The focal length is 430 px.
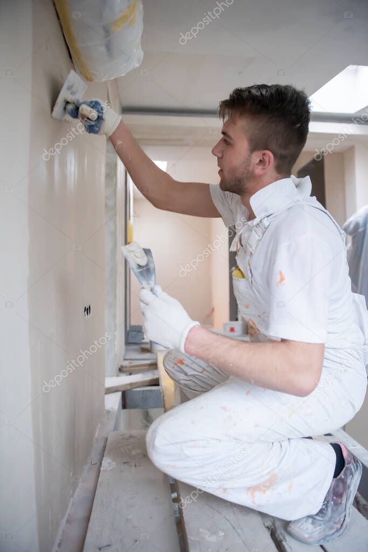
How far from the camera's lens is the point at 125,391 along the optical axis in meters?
3.24

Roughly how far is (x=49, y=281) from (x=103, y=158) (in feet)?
4.49

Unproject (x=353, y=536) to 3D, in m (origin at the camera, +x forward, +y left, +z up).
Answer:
(1.28, -0.50, -0.77)

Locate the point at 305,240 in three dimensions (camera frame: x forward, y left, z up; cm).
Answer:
(121, -34, 10)

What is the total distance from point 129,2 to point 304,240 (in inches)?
32.4

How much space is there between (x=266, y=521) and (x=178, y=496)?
0.29 m

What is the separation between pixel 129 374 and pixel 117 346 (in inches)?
14.0

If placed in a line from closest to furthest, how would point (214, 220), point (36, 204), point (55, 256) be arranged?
point (36, 204)
point (55, 256)
point (214, 220)

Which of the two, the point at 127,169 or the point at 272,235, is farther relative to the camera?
the point at 127,169

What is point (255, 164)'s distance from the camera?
153cm

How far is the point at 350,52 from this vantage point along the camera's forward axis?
286cm

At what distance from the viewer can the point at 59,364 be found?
129 cm

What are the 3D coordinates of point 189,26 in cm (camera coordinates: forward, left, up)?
(249, -3, 144)

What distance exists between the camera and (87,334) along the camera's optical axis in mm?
1873

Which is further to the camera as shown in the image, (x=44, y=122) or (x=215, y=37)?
(x=215, y=37)

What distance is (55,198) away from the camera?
1218mm

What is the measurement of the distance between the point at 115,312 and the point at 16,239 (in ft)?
7.93

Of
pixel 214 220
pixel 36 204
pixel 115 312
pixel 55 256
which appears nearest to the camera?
pixel 36 204

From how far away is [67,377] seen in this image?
1.41 metres

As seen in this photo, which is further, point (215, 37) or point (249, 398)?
point (215, 37)

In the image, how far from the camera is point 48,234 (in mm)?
1136

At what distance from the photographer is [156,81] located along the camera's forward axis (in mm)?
3424

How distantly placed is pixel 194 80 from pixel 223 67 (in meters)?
0.30
